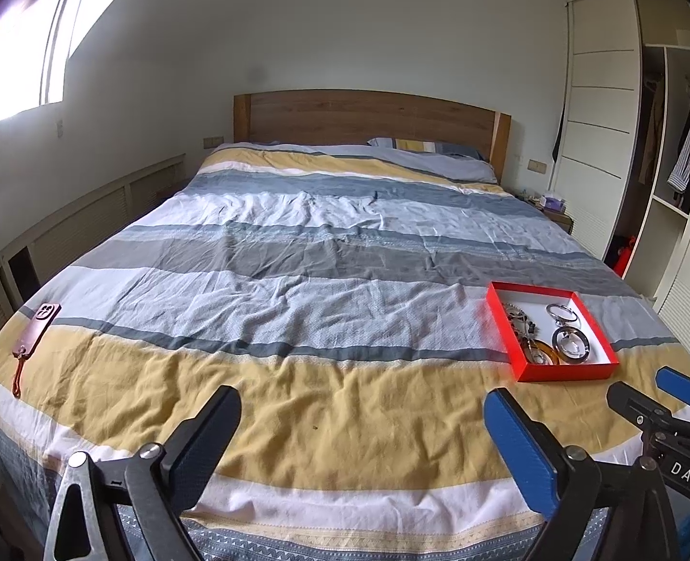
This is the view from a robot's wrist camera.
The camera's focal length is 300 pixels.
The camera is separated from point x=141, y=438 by 0.241 meters.
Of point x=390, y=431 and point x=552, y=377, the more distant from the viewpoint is point x=552, y=377.
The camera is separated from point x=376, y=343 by 0.402 meters.
